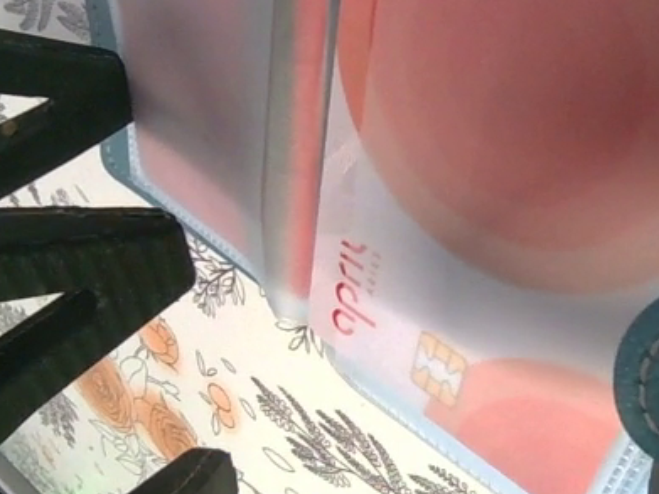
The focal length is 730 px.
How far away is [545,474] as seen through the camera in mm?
102

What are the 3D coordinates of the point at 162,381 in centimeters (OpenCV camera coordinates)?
(-4.7, 3.9, 21.8)

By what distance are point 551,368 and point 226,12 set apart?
7.3cm

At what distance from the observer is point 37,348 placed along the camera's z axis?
4.67 inches

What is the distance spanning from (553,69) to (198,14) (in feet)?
0.224

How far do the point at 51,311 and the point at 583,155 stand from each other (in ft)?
0.283

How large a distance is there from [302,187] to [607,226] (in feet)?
0.177

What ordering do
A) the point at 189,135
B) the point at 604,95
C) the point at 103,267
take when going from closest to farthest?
the point at 604,95
the point at 103,267
the point at 189,135

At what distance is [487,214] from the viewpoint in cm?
8.9

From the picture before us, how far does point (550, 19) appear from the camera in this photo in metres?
0.072

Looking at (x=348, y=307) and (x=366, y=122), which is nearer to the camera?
(x=366, y=122)

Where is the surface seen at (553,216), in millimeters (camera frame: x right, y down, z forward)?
(26, -4, 81)

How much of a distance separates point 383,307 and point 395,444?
48 millimetres

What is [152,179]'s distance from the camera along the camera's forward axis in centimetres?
16.4

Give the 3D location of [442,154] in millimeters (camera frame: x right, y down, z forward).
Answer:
(14, -12, 91)

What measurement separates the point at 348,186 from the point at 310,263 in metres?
0.021

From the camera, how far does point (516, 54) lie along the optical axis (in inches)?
3.03

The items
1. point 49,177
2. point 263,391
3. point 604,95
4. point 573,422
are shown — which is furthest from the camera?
point 49,177

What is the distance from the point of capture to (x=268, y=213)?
0.421ft

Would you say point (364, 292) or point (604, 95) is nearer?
point (604, 95)

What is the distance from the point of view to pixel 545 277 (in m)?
0.086

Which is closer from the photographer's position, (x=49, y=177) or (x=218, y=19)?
(x=218, y=19)

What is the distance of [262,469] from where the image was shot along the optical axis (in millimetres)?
195
